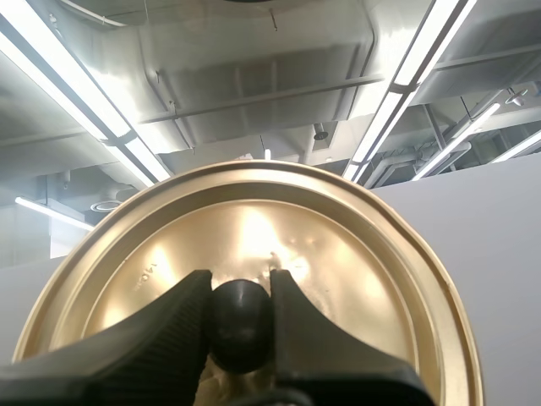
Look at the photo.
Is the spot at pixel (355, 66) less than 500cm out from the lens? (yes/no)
Yes

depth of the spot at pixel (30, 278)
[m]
It's 0.414m away.

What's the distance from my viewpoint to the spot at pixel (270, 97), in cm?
Roughly 230.5cm from the viewpoint.

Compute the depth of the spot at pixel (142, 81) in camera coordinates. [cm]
It's about 189.4cm away.

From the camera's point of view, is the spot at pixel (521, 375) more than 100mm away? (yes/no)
Yes

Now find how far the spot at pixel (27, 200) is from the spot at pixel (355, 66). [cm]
roughly 288.7cm

